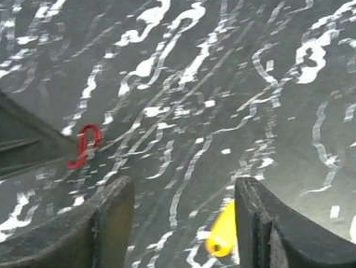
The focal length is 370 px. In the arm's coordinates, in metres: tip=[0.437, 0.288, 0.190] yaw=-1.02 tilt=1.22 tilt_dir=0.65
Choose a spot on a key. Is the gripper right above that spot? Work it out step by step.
Key: pixel (222, 232)
Spot straight below the gripper: (240, 225)
Error right in the image ≈ -0.014 m
Error up in the image ≈ -0.006 m
Image right, in the arm's axes = (cos(yaw), sin(yaw)) = (cos(-1.02), sin(-1.02)) = (0.523, -0.852)
Image up, in the arm's axes = (-sin(yaw), cos(yaw)) = (0.852, 0.523)
Move = error right × image right + error up × image up = -0.014 × (0.523, -0.852) + (-0.006) × (0.852, 0.523) = (-0.012, 0.009) m
Target = tip + move = (0.437, 0.288) + (-0.012, 0.009) = (0.425, 0.297) m
Length of the move = √((-0.012)² + 0.009²) = 0.015 m
Lined up (within 0.02 m)? 0.015 < 0.02, so yes
